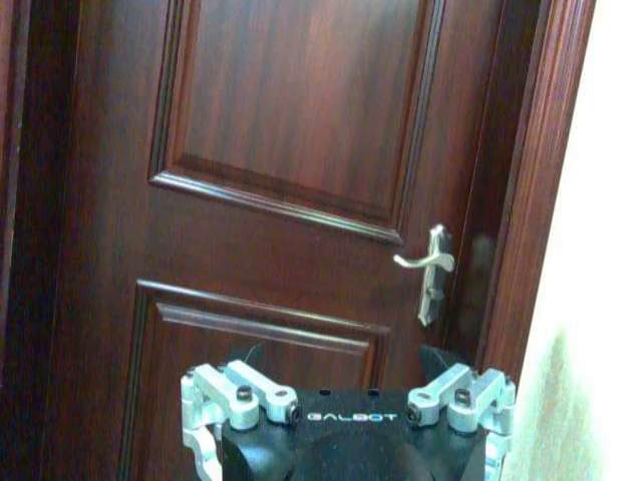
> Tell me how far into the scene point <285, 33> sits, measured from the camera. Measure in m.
Point <285, 33> appears at a camera distance of 0.549 m.
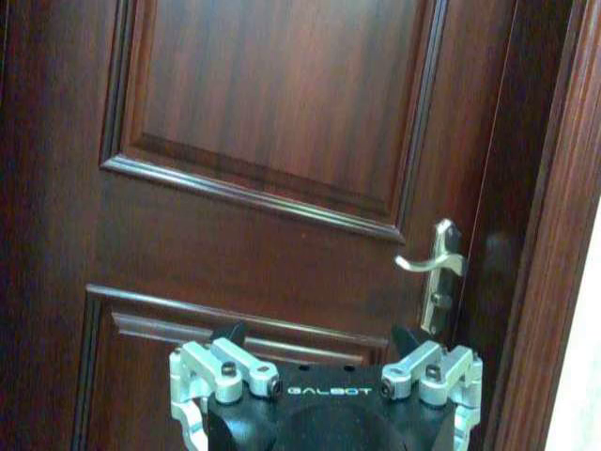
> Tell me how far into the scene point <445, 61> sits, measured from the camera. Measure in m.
Point <445, 61> appears at a camera distance of 0.477 m.
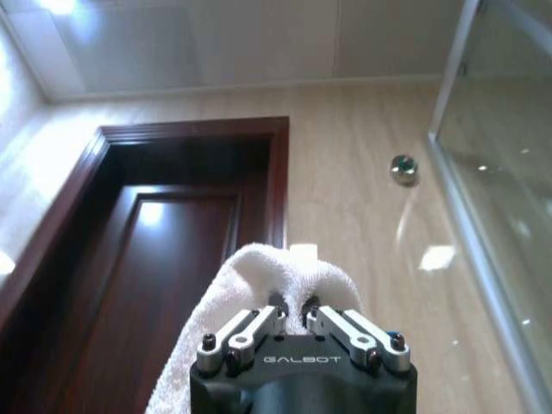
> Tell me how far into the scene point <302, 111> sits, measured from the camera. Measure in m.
Point <302, 111> appears at a camera distance of 1.232 m.
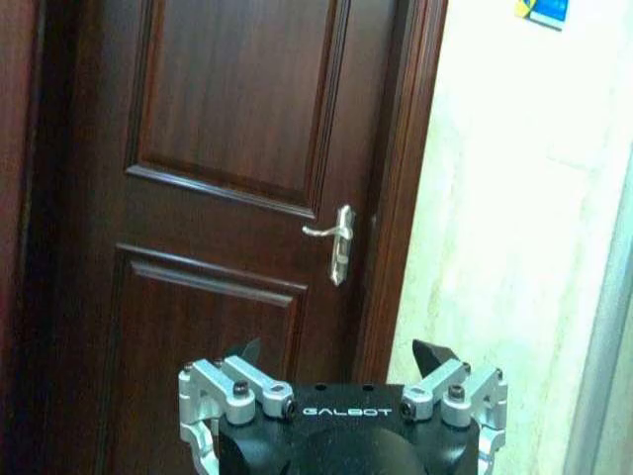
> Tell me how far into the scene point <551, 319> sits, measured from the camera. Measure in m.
Point <551, 319> appears at a camera distance of 0.771 m.
